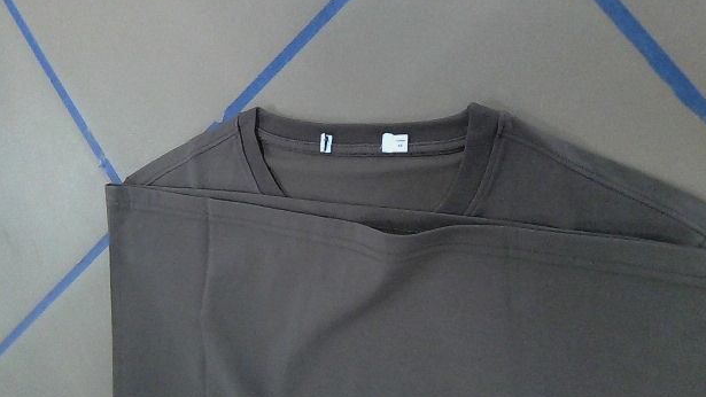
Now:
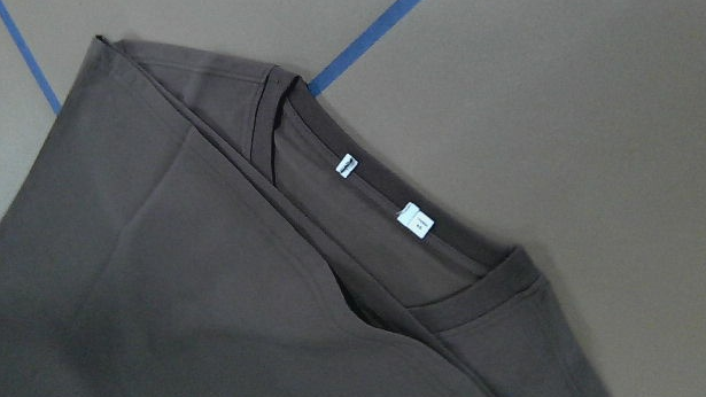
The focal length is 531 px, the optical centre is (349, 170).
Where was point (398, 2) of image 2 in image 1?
[332, 1]
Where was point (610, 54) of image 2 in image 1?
[489, 41]
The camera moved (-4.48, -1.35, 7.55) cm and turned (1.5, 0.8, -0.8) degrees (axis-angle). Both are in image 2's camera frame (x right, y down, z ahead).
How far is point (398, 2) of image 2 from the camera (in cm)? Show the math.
In image 1: (332, 1)
Lens distortion: small
With the camera's turn undone = (332, 1) rotated by (-1.5, -0.8, 0.8) degrees = (327, 16)
Parallax in x = 327 - 398 = -71 px
Pixels from centre = 327 - 349 = -22 px
Depth = (focal length * move right - pixels from centre * move ahead) / parallax = (531 * (-4.48) - (-22) * 7.55) / (-71) = (-2378.88 - (-166.1)) / (-71) = -2212.78 / (-71) = 31.2 cm
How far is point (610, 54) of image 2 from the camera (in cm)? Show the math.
In image 1: (489, 41)
Lens distortion: small
With the camera's turn undone = (489, 41) rotated by (-1.5, -0.8, 0.8) degrees = (482, 58)
Parallax in x = 482 - 610 = -128 px
Pixels from centre = 482 - 349 = 133 px
Depth = (focal length * move right - pixels from centre * move ahead) / parallax = (531 * (-4.48) - 133 * 7.55) / (-128) = (-2378.88 - 1004.15) / (-128) = -3383.03 / (-128) = 26.4 cm
